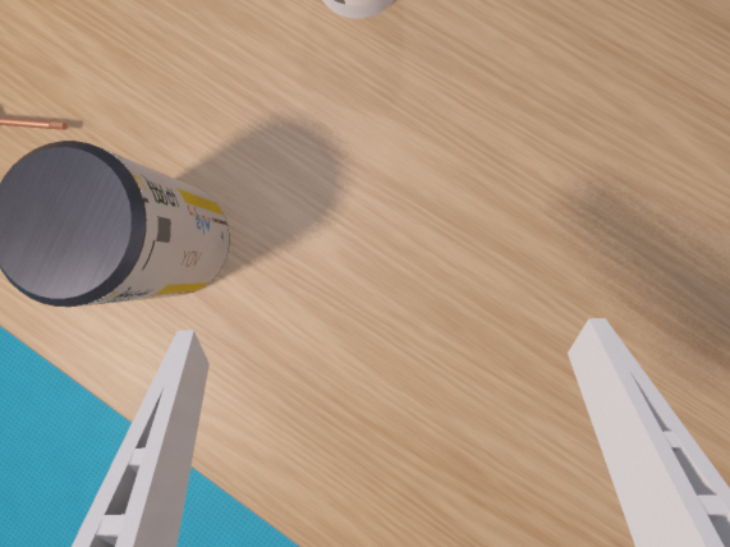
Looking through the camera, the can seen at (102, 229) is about 19.6 centimeters away.
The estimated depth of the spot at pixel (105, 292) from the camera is 19.9 centimeters.
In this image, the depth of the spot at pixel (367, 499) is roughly 29.9 centimeters.
